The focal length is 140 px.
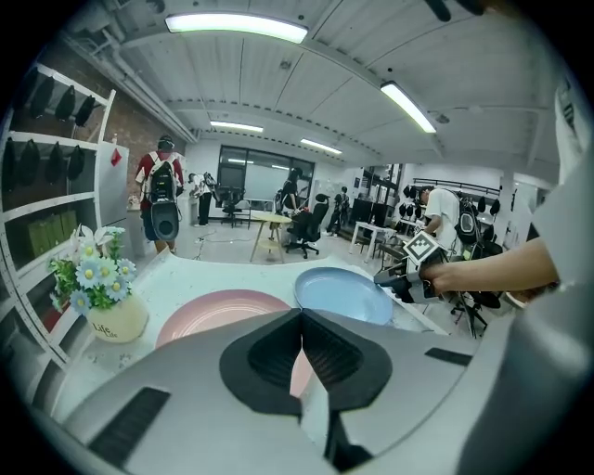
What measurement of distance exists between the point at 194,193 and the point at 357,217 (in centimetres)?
410.7

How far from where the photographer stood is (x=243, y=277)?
0.415 meters

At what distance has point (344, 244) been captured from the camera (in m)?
3.805

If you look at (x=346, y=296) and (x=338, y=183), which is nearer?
(x=346, y=296)

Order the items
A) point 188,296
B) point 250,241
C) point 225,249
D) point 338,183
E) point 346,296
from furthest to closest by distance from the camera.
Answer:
point 338,183
point 250,241
point 225,249
point 346,296
point 188,296

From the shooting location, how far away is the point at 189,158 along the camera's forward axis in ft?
11.159

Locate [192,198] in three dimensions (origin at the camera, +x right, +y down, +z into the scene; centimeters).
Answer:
(-295.2, -114.1, 324.8)

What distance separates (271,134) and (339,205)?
3081 mm

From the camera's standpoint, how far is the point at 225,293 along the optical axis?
0.277m

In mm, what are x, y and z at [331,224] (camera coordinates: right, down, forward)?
(1045, -462, 4453)

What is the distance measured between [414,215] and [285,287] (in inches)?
134.86

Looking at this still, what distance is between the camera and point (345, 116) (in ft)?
7.359

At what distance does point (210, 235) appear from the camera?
2.879 m

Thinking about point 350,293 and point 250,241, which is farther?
point 250,241

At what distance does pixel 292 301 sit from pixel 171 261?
43.1 cm

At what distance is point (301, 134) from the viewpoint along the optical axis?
3507 mm

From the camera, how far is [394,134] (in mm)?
2294

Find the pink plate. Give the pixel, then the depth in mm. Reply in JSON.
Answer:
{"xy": [218, 311], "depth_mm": 251}
